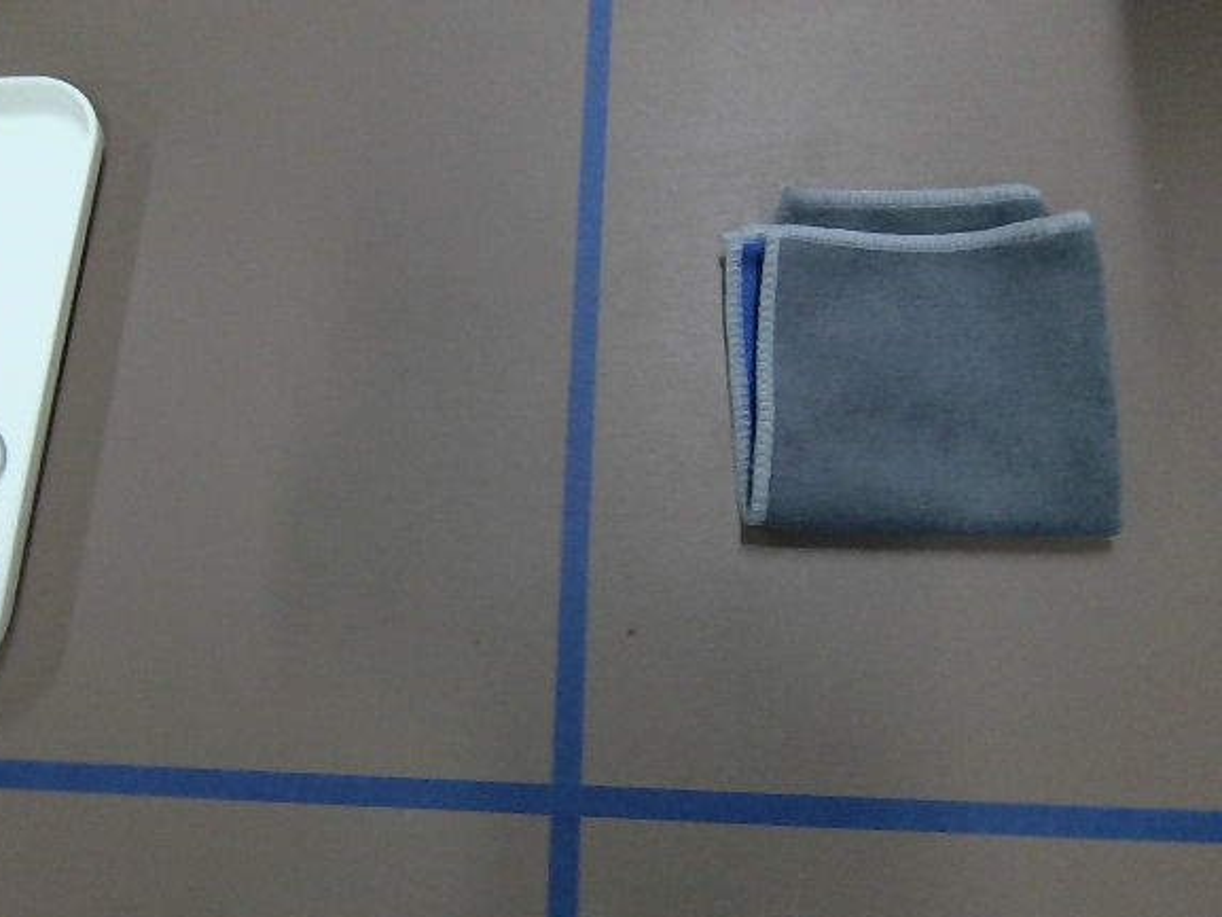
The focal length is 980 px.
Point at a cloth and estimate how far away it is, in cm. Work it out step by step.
Location: (922, 382)
Edge pixels: (729, 364), (1108, 360)
Span in pixels = √((1108 - 729)² + (364 - 360)²) = 379 px
Physical span ≈ 12.9 cm
Distance = focal length × physical span / span in pixels = 980 × 12.9 / 379 = 33.4 cm
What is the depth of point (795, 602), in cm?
33.6
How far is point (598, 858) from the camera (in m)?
0.318
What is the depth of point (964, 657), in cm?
32.6
